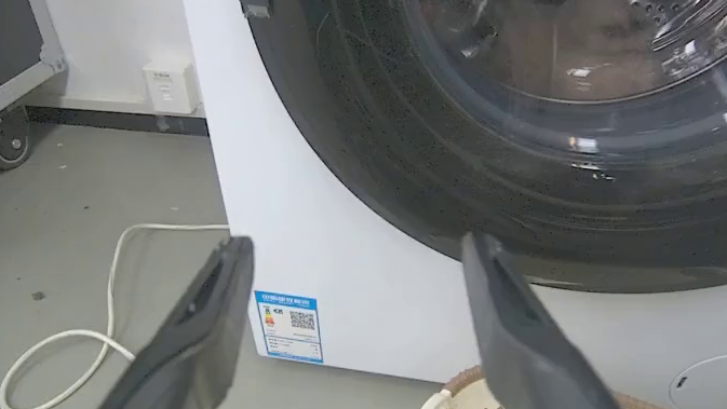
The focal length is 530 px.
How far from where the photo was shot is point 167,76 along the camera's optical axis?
1.050 m

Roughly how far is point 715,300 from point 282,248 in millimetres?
389

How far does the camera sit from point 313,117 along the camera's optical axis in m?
0.384

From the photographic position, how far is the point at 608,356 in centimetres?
50.8

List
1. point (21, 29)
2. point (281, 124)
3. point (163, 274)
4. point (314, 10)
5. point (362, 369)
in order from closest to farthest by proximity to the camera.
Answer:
1. point (314, 10)
2. point (281, 124)
3. point (362, 369)
4. point (163, 274)
5. point (21, 29)

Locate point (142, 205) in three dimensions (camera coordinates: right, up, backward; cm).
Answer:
(-39.7, -0.3, -94.5)

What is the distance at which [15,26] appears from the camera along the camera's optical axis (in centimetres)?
97.6

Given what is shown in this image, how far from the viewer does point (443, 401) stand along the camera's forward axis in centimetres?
42.8

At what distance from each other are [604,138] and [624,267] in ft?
0.330

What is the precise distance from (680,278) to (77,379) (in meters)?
0.666

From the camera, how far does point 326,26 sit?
35.2 cm

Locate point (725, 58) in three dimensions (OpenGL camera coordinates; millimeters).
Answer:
(261, 105, -373)

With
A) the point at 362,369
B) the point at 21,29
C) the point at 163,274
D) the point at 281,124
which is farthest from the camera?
the point at 21,29

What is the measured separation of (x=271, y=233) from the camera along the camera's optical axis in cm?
50.1

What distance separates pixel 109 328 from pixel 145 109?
586mm

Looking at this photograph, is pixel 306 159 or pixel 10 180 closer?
pixel 306 159

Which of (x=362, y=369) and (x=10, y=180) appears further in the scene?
(x=10, y=180)

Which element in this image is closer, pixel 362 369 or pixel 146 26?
pixel 362 369

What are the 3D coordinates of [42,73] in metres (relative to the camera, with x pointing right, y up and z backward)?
(-0.641, 0.261, -1.048)

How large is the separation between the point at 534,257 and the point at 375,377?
300mm

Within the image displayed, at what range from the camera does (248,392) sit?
61.7 centimetres

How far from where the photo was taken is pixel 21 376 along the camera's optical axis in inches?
25.71

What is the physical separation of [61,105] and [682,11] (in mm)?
1213
